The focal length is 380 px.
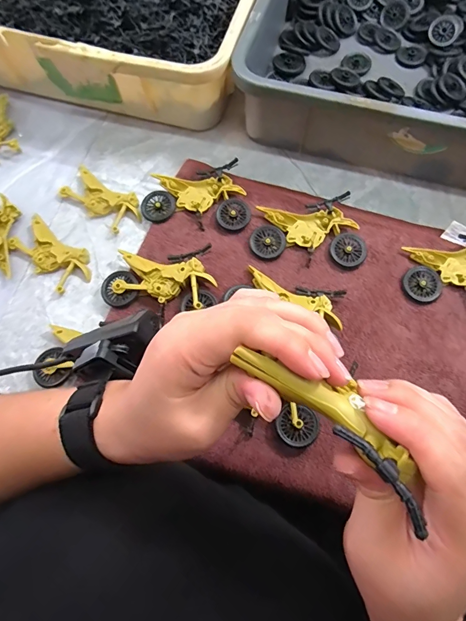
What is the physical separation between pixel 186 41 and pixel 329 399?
474 mm

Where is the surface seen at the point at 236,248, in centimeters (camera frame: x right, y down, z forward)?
(0.4, -6.9, 40.8)

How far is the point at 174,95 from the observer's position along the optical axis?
0.413 m

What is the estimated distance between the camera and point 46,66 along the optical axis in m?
0.430

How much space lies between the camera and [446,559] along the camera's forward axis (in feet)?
0.517

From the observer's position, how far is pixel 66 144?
1.511 ft

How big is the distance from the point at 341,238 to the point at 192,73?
0.227 metres

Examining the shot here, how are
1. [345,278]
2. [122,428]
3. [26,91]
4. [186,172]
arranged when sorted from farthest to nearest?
[26,91]
[186,172]
[345,278]
[122,428]

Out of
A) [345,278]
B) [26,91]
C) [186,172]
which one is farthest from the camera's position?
[26,91]

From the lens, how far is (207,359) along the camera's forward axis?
17.3 centimetres

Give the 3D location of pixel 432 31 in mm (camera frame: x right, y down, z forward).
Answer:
(263, -367, 476)

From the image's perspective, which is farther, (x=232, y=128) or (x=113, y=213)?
(x=232, y=128)

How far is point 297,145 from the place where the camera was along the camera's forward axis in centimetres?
42.8

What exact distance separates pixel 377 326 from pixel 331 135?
0.215 metres

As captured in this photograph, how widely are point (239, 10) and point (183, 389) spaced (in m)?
0.423

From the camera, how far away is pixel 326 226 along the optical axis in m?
0.402

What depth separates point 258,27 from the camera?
389 millimetres

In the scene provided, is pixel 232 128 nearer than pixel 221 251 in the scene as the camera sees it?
No

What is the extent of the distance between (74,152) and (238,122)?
0.206 metres

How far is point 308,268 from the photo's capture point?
1.295 feet

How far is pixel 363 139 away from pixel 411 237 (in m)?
0.120

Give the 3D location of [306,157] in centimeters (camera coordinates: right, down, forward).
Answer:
(8.8, -18.5, 44.5)

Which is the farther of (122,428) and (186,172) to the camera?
(186,172)
